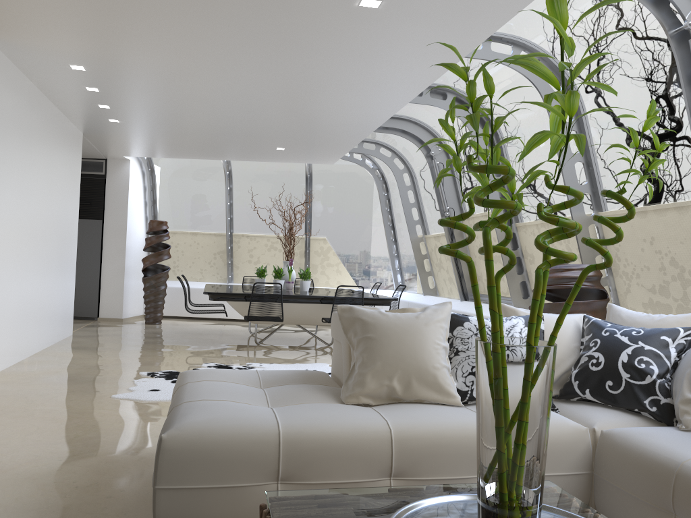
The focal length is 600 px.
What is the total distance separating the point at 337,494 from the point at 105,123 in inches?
287

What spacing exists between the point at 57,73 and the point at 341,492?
5.52m

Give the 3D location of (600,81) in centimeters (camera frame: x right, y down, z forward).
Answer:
(219, -152, 514)

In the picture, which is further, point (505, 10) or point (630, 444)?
point (505, 10)

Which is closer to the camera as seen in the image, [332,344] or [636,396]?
[636,396]

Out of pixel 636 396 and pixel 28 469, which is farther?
pixel 28 469

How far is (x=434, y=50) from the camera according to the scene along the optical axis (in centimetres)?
483

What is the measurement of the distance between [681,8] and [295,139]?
5396mm

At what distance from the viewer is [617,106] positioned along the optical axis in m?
5.05

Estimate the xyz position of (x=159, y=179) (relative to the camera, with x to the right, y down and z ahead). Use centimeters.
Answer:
(-363, -155, 1167)

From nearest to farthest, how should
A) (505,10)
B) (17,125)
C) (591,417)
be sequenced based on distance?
1. (591,417)
2. (505,10)
3. (17,125)

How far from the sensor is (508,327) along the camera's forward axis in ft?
10.0

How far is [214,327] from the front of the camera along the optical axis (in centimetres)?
1041

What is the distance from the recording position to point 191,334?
30.1ft

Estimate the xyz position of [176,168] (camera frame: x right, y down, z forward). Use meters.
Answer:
(-3.26, -1.75, 11.54)

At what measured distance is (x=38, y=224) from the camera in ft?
21.8

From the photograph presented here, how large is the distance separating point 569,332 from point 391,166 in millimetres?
6998

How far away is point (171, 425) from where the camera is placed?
2351 millimetres

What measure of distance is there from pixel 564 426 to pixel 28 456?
9.20ft

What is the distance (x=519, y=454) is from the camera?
1.44m

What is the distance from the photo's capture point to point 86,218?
10.7 m

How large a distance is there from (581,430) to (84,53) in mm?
4957

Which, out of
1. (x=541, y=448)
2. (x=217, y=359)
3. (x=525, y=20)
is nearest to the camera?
(x=541, y=448)
